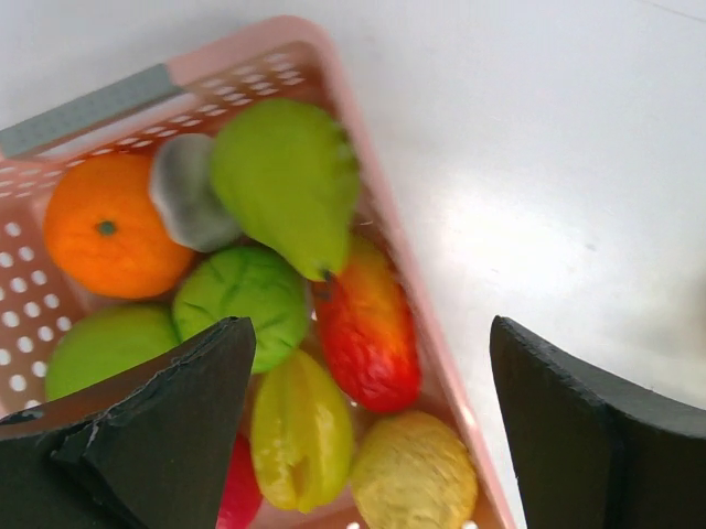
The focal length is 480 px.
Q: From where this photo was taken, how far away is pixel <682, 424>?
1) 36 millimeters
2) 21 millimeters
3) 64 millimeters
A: 3
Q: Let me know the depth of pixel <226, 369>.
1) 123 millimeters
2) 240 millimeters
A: 1
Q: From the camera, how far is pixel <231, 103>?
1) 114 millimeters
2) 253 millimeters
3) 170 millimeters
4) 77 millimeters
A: 2
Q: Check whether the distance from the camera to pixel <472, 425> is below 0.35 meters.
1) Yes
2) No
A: 1
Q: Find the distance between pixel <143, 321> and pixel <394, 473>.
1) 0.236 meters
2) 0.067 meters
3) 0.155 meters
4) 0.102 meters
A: 3
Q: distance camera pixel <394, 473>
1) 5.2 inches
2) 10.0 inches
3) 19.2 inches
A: 2
